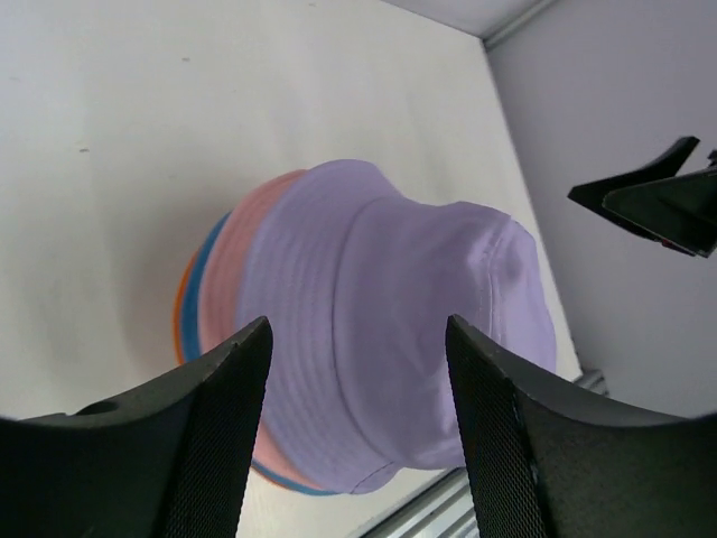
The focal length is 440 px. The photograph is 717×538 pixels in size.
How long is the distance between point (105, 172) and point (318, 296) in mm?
259

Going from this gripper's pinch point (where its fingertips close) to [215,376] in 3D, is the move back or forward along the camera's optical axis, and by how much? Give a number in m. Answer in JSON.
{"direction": "back", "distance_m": 0.056}

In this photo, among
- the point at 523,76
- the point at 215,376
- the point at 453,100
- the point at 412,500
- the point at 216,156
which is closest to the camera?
the point at 215,376

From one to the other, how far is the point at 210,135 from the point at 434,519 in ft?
1.67

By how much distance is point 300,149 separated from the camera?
521 millimetres

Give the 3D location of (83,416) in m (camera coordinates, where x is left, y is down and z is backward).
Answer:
(0.044, 0.023, -0.068)

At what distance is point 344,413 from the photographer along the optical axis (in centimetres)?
24.6

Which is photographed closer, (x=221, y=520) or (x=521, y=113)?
(x=221, y=520)

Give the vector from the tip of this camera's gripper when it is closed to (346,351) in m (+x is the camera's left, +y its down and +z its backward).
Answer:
(0.007, 0.025, -0.088)

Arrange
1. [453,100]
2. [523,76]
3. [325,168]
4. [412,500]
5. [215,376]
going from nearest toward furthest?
[215,376]
[325,168]
[412,500]
[453,100]
[523,76]

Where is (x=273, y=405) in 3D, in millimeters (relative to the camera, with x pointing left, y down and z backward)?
(50, 75, -248)

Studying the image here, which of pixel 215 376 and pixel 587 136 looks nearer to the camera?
pixel 215 376

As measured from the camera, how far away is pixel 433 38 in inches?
30.23

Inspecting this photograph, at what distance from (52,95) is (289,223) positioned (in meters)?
0.27

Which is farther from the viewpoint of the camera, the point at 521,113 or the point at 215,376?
the point at 521,113

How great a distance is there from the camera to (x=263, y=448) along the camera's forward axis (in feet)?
0.85

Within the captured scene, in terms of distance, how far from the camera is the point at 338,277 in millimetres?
244

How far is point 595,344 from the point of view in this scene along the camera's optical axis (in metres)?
0.89

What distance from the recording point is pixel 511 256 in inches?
9.23

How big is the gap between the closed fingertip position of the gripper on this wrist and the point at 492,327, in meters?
0.09

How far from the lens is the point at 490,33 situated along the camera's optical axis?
920 millimetres

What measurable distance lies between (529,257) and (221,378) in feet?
0.65

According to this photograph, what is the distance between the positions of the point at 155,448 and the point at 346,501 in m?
0.45

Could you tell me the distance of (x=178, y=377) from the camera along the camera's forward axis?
93 mm

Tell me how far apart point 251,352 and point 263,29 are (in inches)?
20.48

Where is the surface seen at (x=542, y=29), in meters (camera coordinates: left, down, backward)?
(-0.361, -0.486, -0.868)

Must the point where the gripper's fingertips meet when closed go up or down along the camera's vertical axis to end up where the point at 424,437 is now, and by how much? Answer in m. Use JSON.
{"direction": "down", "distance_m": 0.067}
